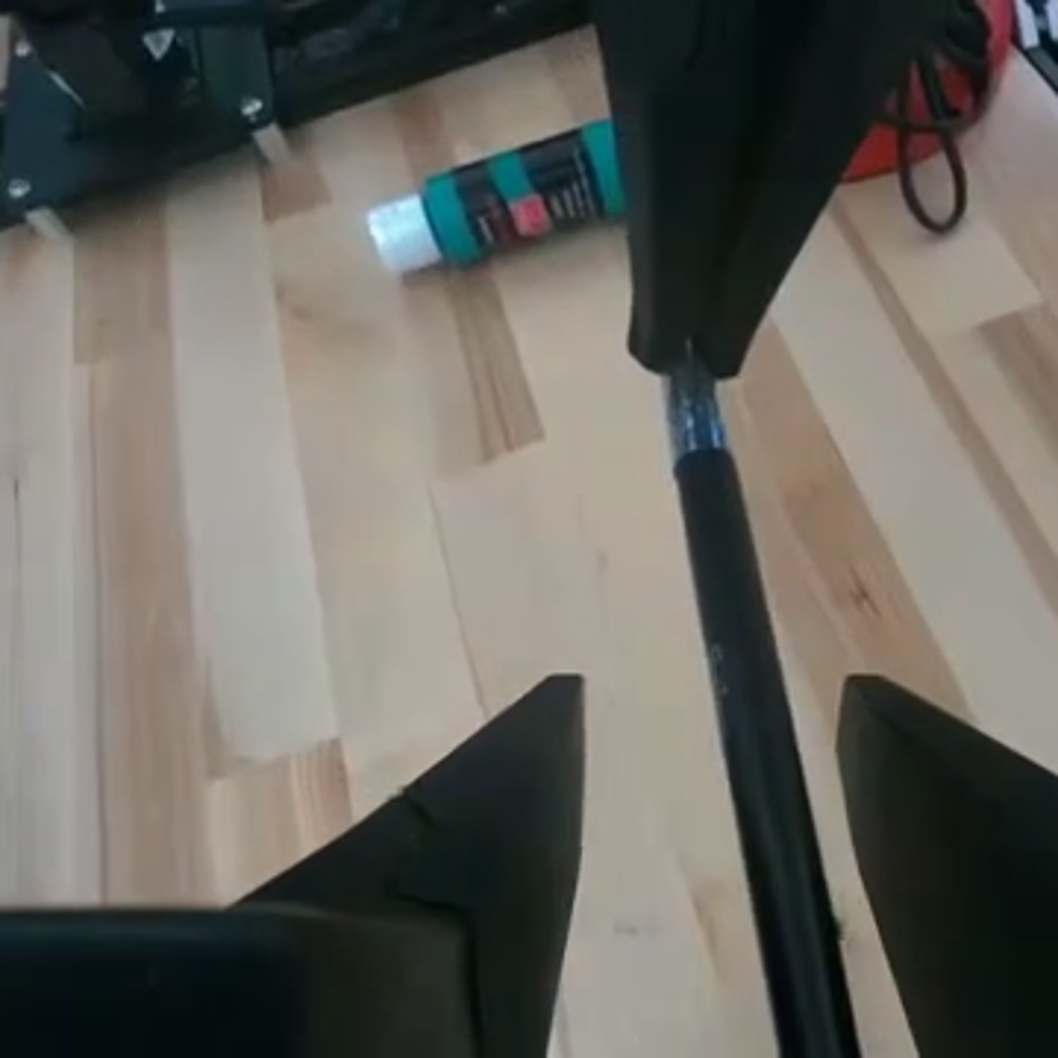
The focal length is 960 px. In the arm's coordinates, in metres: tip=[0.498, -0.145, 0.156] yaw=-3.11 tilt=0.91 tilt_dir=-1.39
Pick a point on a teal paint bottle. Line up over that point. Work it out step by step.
Teal paint bottle: at (542, 189)
Where the gripper would land: (731, 704)
Gap right in the image ≈ -0.074 m
Gap up in the image ≈ 0.254 m
Image right, in the arm's axes = (cos(yaw), sin(yaw)) = (cos(-3.11), sin(-3.11)) = (-1.000, -0.032)
Image up, in the arm's axes = (-sin(yaw), cos(yaw)) = (0.032, -1.000)
Move = gap right · image right + gap up · image up = -0.074 · (-1.000, -0.032) + 0.254 · (0.032, -1.000) = (0.082, -0.252) m
Target = tip + move = (0.498, -0.145) + (0.082, -0.252) = (0.580, -0.397) m
Length of the move = √(0.082² + (-0.252)²) = 0.265 m
Lined up to begin with (within 0.02 m)? 0.265 ≥ 0.02, so no
